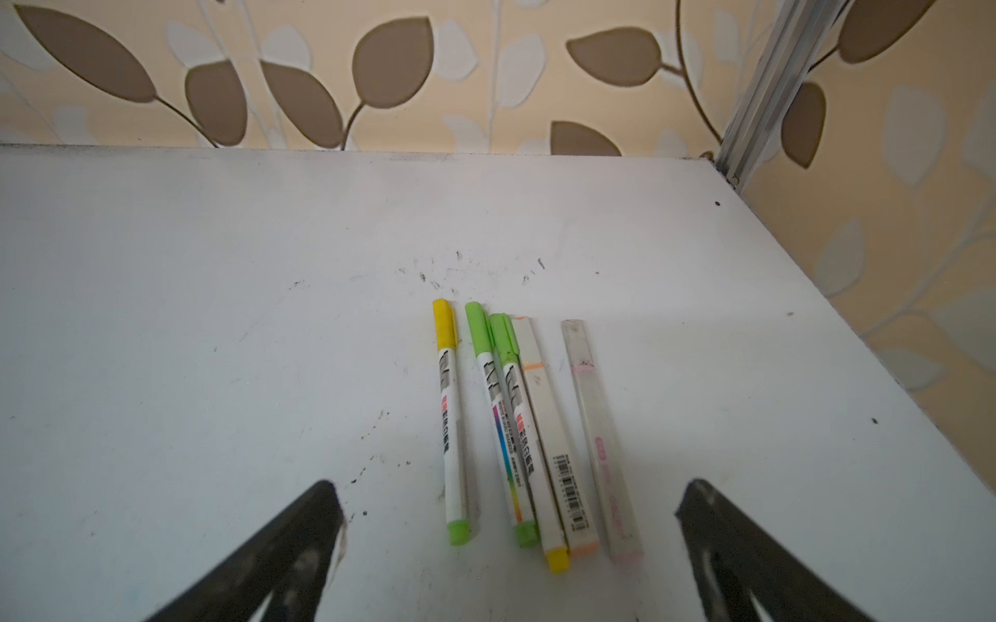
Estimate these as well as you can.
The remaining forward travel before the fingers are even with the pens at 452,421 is 82 millimetres.
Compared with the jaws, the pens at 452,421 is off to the left.
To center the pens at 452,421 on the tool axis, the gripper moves 30 millimetres to the left and 53 millimetres down.
